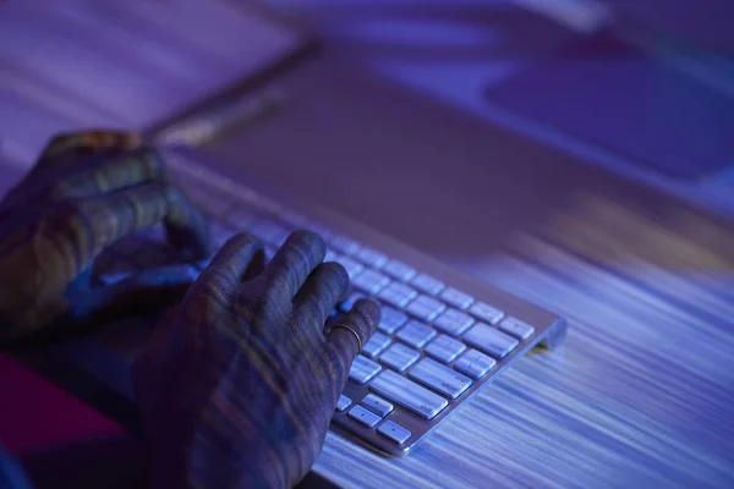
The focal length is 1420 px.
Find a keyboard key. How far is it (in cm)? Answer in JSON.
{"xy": [409, 394], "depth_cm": 73.2}
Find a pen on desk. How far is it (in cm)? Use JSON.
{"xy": [223, 119], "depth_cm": 97.6}
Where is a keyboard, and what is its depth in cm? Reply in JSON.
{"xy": [409, 291], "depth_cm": 79.8}
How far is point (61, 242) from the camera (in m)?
0.757
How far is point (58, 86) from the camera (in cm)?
101.1
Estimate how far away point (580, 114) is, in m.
0.988
